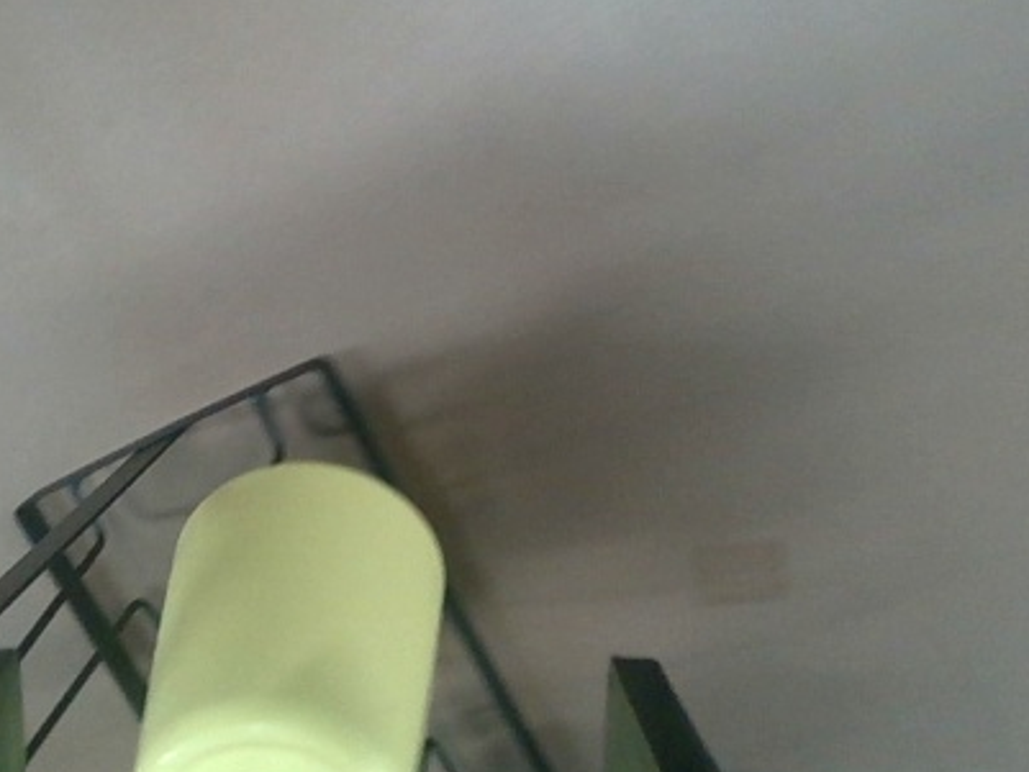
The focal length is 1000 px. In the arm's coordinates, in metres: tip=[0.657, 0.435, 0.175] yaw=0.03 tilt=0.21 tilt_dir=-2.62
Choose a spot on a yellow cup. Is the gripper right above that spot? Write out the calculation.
Yellow cup: pixel (298, 627)
Spot straight below the gripper: (377, 549)
Offset right in the picture ≈ -0.011 m
Offset up in the picture ≈ -0.005 m
Picture right, in the arm's axes = (cos(yaw), sin(yaw)) = (cos(0.03), sin(0.03)) = (1.000, 0.030)
Picture up, in the arm's axes = (-sin(yaw), cos(yaw)) = (-0.030, 1.000)
Move = offset right · picture right + offset up · picture up = -0.011 · (1.000, 0.030) + (-0.005) · (-0.030, 1.000) = (-0.011, -0.005) m
New position = tip + move = (0.657, 0.435) + (-0.011, -0.005) = (0.646, 0.430) m
Distance to move = √((-0.011)² + (-0.005)²) = 0.012 m
Lined up (within 0.02 m)? 0.012 < 0.02, so yes
